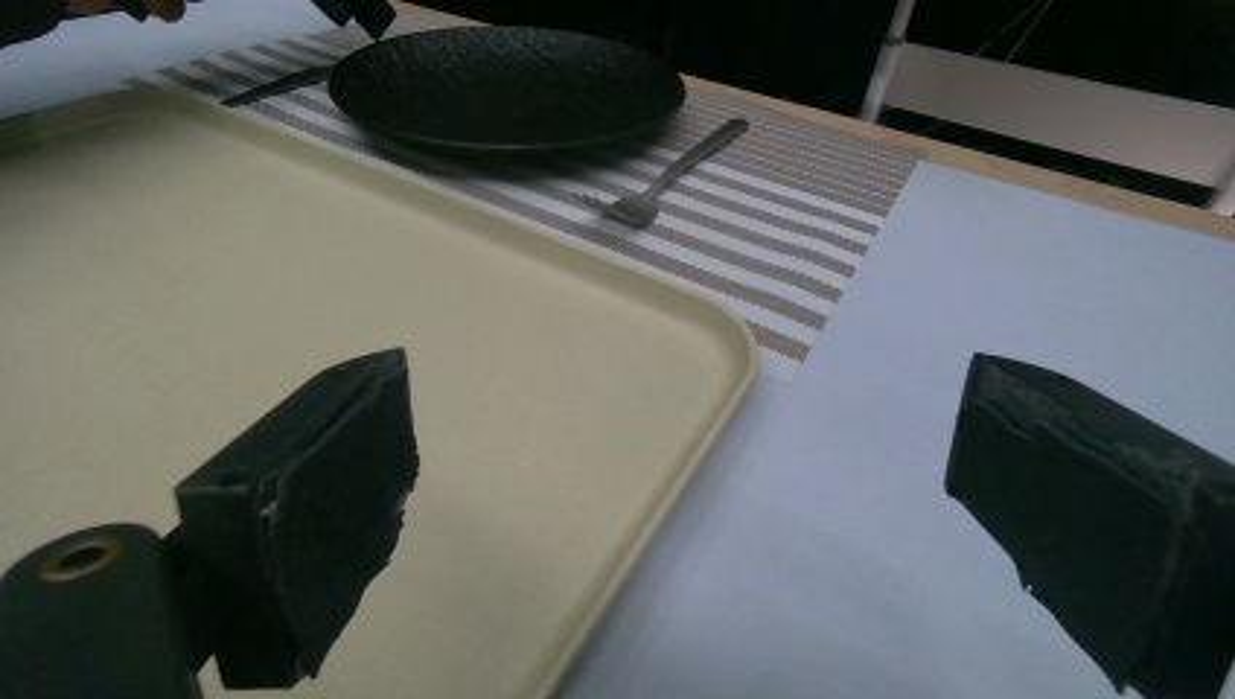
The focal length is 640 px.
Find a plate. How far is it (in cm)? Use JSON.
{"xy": [511, 88], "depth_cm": 40.2}
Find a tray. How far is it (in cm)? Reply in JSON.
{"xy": [219, 292], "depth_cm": 23.9}
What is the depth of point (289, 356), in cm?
21.6
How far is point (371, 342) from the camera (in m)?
0.22
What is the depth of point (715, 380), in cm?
22.1
